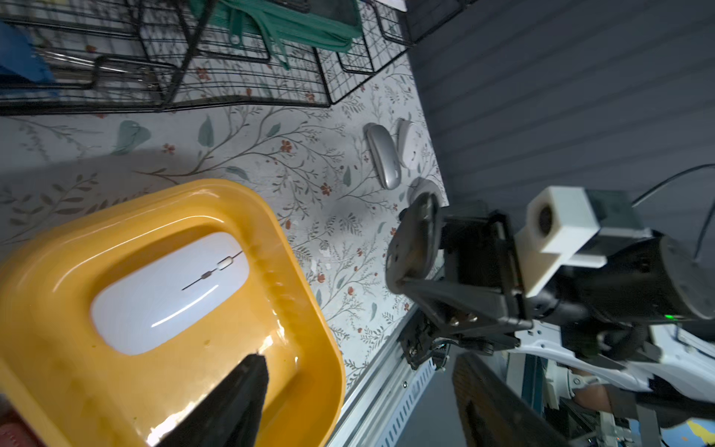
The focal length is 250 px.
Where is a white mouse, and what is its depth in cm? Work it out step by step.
Pixel: (170, 289)
Edge pixels: (153, 261), (189, 326)
Apparent size = √((189 - 153)² + (326 - 261)²) = 74 px
Actual size ≈ 5.6 cm
Distance from the camera = focal length × actual size / apparent size = 250 × 5.6 / 74 = 18.9 cm
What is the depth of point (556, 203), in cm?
15.0
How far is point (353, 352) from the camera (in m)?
0.353
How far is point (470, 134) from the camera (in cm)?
61.2
